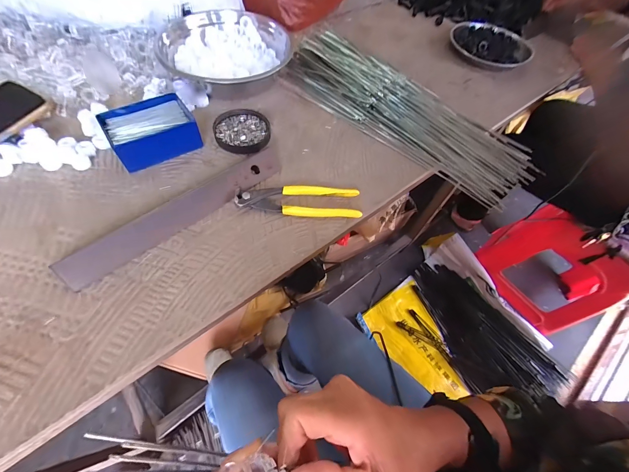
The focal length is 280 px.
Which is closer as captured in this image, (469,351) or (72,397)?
(72,397)

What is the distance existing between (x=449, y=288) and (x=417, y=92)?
0.92 m

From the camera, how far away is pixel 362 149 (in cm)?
45.4

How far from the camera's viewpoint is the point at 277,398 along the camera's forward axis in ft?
1.59

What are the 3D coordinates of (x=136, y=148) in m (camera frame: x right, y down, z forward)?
(-0.238, -0.117, 0.373)

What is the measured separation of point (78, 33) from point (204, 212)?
46.2cm

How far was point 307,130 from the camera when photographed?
465mm

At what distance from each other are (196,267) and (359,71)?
1.474 feet

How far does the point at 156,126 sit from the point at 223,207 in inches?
6.29

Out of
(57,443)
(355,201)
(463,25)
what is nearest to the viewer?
(355,201)

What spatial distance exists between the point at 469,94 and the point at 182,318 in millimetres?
660

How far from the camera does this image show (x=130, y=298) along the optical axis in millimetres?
304

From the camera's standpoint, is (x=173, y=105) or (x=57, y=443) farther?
(x=57, y=443)

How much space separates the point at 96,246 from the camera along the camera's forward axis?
0.31 m

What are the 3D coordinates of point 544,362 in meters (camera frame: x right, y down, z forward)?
(0.889, 0.490, 1.080)

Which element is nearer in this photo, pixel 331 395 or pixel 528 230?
pixel 331 395

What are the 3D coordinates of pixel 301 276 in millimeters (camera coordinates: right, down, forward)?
(-49, 157, 1080)

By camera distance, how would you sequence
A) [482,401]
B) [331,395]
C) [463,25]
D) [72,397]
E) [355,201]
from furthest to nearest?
1. [463,25]
2. [355,201]
3. [482,401]
4. [72,397]
5. [331,395]

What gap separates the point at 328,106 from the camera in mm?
502

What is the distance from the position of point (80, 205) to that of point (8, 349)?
0.17 meters

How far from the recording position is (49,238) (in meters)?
0.33

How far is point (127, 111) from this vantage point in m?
0.39

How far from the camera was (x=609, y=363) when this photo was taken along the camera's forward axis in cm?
127.4
